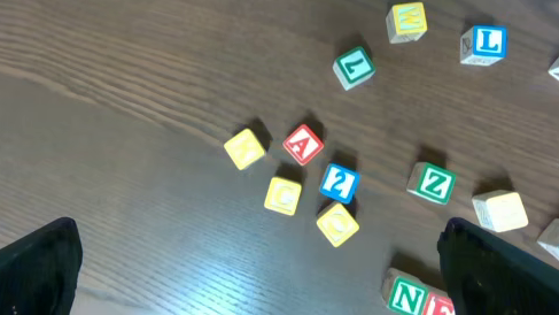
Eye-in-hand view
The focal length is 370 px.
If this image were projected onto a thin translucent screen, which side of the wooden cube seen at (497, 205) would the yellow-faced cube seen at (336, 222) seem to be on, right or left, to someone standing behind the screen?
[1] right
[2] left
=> [1] right
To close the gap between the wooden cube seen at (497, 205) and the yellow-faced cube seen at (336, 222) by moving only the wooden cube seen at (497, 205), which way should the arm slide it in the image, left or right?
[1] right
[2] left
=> [2] left
